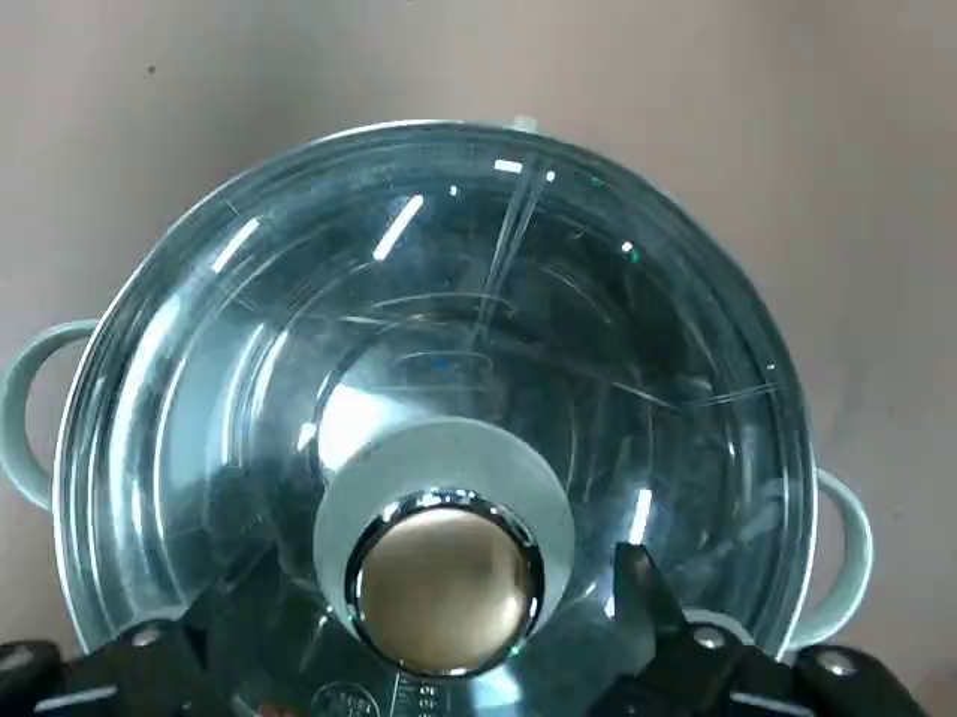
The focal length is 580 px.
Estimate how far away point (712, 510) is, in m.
0.185
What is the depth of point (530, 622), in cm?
13.0
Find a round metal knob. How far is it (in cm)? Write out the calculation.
Pixel: (444, 583)
Edge pixels: (383, 652), (505, 531)
Apparent span = √((505 - 383)² + (652 - 531)²) = 172 px
Actual span ≈ 3.8 cm
Distance from the camera = focal length × actual span / apparent span = 580 × 3.8 / 172 = 12.8 cm
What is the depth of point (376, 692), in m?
0.179
